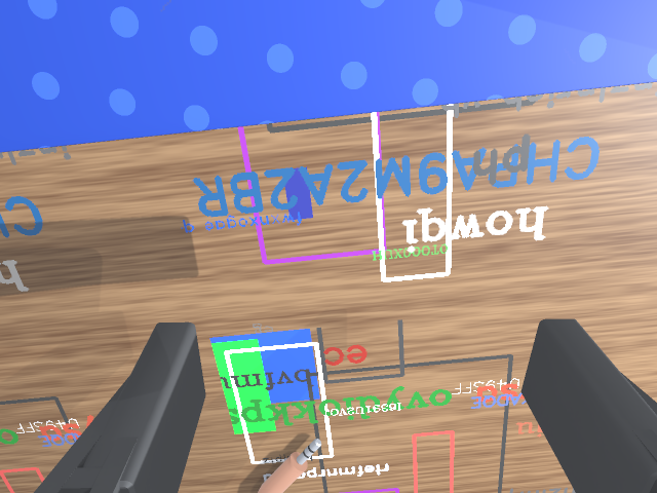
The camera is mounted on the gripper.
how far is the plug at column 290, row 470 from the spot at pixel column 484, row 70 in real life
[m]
0.164 m
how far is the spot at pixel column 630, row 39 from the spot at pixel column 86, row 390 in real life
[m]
0.218 m
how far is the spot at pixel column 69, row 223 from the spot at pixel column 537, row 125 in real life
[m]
0.150 m
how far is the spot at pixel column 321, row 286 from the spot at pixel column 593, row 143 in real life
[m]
0.097 m
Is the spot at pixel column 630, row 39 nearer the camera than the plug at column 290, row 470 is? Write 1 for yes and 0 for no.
1
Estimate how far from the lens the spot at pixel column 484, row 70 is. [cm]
13.1 cm
